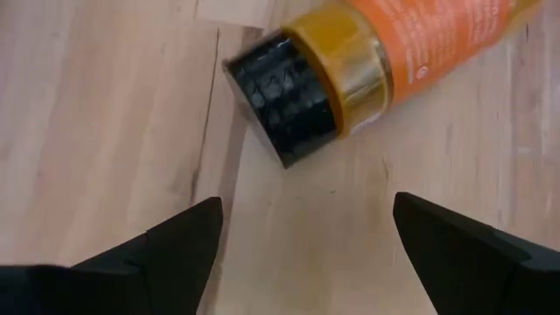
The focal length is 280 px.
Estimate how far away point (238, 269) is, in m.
0.12
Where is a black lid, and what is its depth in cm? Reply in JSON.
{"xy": [273, 74], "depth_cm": 8.4}
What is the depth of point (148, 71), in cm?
13.0
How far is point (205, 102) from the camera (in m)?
0.13
